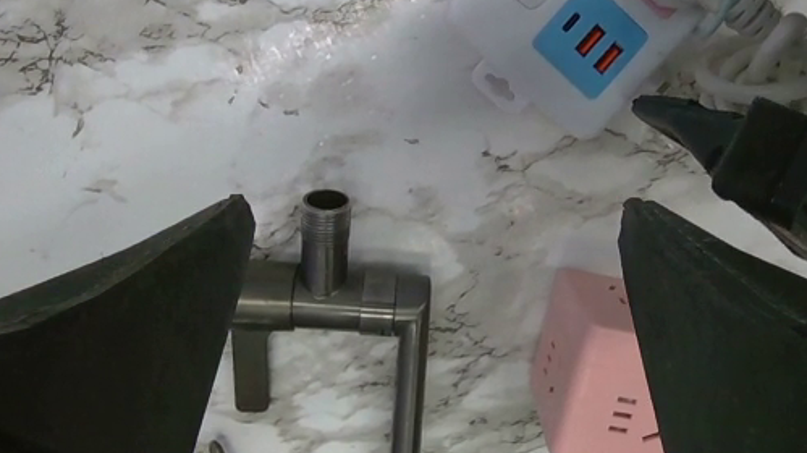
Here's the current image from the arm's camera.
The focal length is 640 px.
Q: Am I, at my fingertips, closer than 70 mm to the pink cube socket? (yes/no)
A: no
